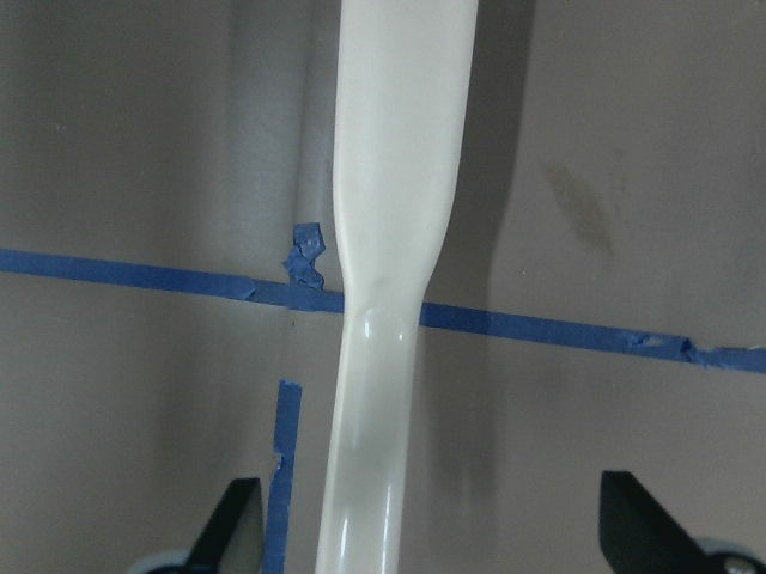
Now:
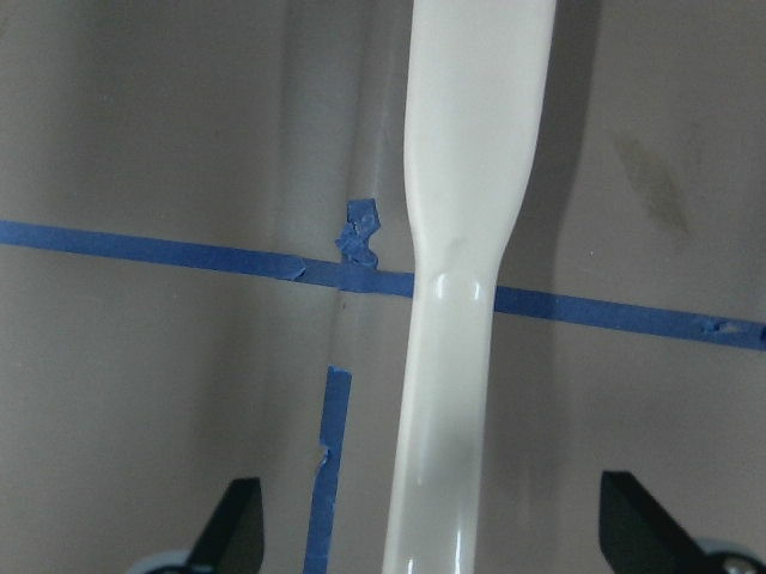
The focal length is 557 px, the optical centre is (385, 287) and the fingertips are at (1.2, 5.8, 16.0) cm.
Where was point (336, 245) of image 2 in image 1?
[284, 267]
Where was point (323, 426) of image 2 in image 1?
[276, 435]
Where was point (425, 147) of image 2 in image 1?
[351, 192]
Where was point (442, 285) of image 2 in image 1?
[368, 319]
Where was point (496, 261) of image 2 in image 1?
[418, 297]
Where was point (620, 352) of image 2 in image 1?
[551, 364]
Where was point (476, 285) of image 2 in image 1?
[400, 320]
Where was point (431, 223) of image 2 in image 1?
[358, 262]
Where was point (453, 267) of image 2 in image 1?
[377, 303]
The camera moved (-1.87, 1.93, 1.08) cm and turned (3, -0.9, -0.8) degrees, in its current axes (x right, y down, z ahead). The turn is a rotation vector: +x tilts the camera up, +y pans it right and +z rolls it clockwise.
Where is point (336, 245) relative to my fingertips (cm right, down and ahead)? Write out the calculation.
In image 1: (284, 267)
Lens distortion: small
Without the rotation = (284, 267) rotated by (-3, 0.9, 0.8) degrees = (293, 295)
Disparity in y = 295 - 245 = 50 px
Pixels from centre = 295 - 287 = 8 px
Depth = (focal length * move down - pixels from centre * move ahead) / disparity = (557 * 1.93 - 8 * 1.08) / 50 = (1075.01 - 8.64) / 50 = 1066.37 / 50 = 21.3 cm
Right of the camera = (x - centre x) * depth / focal length = (336 - 385) * 21.3 / 557 = -1.9 cm
Down from the camera = (y - centre y) * depth / focal length = (245 - 287) * 21.3 / 557 = -1.6 cm
From the fingertips = (right, down, depth) - fingertips = (-1.9, -1.6, 21.3) - (1.2, 5.8, 16.0) = (-3.1, -7.4, 5.3) cm
Between the fingers? no
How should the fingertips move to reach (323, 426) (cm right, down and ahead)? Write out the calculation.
In image 1: (276, 435)
Lens distortion: small
Without the rotation = (276, 435) rotated by (-3, 0.9, 0.8) degrees = (281, 465)
Disparity in x = 281 - 323 = -42 px
Pixels from centre = 281 - 385 = -104 px
Depth = (focal length * move right - pixels from centre * move ahead) / disparity = (557 * (-1.87) - (-104) * 1.08) / (-42) = (-1041.59 - (-112.32)) / (-42) = -929.27 / (-42) = 22.1 cm
Right of the camera = (x - centre x) * depth / focal length = (323 - 385) * 22.1 / 557 = -2.5 cm
Down from the camera = (y - centre y) * depth / focal length = (426 - 287) * 22.1 / 557 = 5.5 cm
From the fingertips = (right, down, depth) - fingertips = (-2.5, 5.5, 22.1) - (1.2, 5.8, 16.0) = (-3.7, -0.3, 6.1) cm
Between the fingers? no
